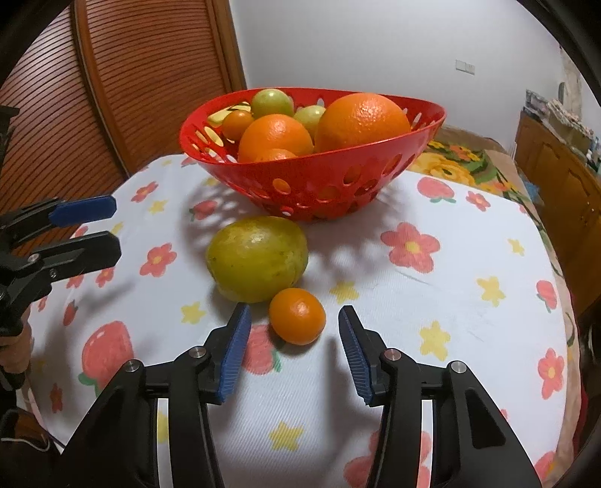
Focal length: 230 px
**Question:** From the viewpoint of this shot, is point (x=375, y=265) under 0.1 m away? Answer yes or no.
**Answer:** no

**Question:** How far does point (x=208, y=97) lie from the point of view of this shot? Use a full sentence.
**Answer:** The estimated depth of point (x=208, y=97) from the camera is 0.894 m.

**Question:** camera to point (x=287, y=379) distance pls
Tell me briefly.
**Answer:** Point (x=287, y=379) is at a depth of 0.124 m.

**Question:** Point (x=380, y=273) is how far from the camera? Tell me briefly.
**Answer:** The image puts point (x=380, y=273) at a depth of 0.166 m.

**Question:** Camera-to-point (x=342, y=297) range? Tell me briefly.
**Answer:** The image puts point (x=342, y=297) at a depth of 0.157 m.

